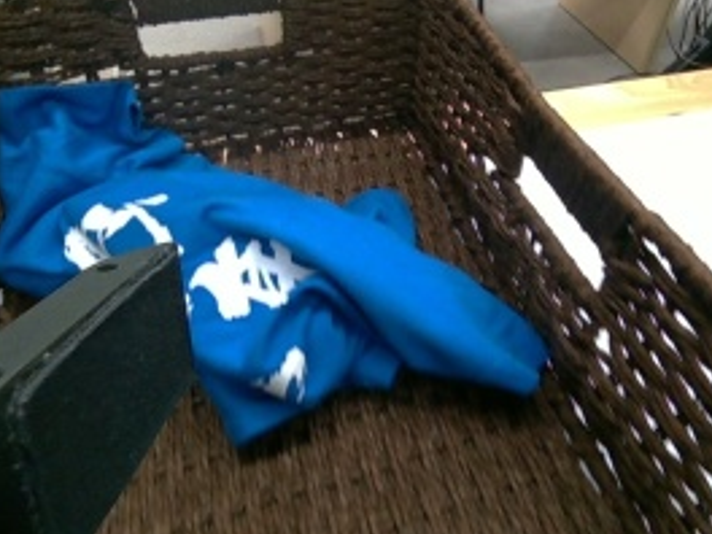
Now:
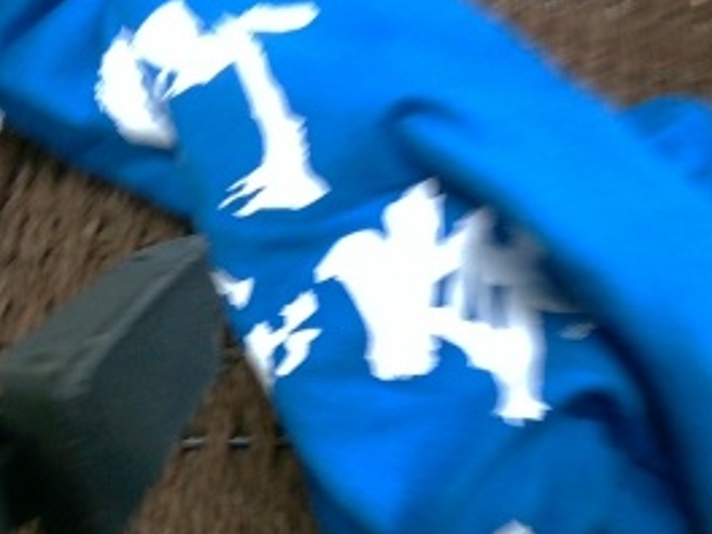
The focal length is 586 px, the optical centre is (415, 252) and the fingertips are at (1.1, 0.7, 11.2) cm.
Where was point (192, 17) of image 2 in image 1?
[107, 208]
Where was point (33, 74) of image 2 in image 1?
[28, 257]
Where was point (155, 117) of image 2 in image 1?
[98, 253]
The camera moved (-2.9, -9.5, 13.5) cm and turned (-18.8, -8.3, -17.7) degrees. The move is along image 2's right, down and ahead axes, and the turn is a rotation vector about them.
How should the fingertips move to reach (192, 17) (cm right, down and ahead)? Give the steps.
Match in image 1: (107, 208)
Lens distortion: small
Without the rotation = (107, 208) rotated by (18.8, 8.3, 17.7) degrees = (240, -72)
Parallax in y = -72 − 17 = -89 px
Pixels from centre = -72 − 252 = -324 px
Depth = (focal length × move down − pixels from centre × move ahead) / parallax = (586 × (-9.5) − (-324) × 13.5) / (-89) = (-5567 − (-4374)) / (-89) = -1193 / (-89) = 13.4 cm
Right of the camera = (x − centre x) × depth / focal length = (192 − 415) × 13.4 / 586 = -5.1 cm
Down from the camera = (y − centre y) × depth / focal length = (17 − 252) × 13.4 / 586 = -5.4 cm
Offset = (right, down, depth) − fingertips = (-5.1, -5.4, 13.4) − (1.1, 0.7, 11.2) = (-6.2, -6.1, 2.2) cm
Between the fingers? no
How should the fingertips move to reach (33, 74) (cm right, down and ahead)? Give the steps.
Match in image 1: (28, 257)
Lens distortion: small
Without the rotation = (28, 257) rotated by (18.8, 8.3, 17.7) degrees = (159, -40)
Parallax in x = 159 − 33 = 126 px
Pixels from centre = 159 − 415 = -256 px
Depth = (focal length × move right − pixels from centre × move ahead) / parallax = (586 × (-2.9) − (-256) × 13.5) / 126 = (-1699.4 − (-3456)) / 126 = 1756.6 / 126 = 13.9 cm
Right of the camera = (x − centre x) × depth / focal length = (33 − 415) × 13.9 / 586 = -9.1 cm
Down from the camera = (y − centre y) × depth / focal length = (74 − 252) × 13.9 / 586 = -4.2 cm
Offset = (right, down, depth) − fingertips = (-9.1, -4.2, 13.9) − (1.1, 0.7, 11.2) = (-10.2, -4.9, 2.7) cm
Between the fingers? no
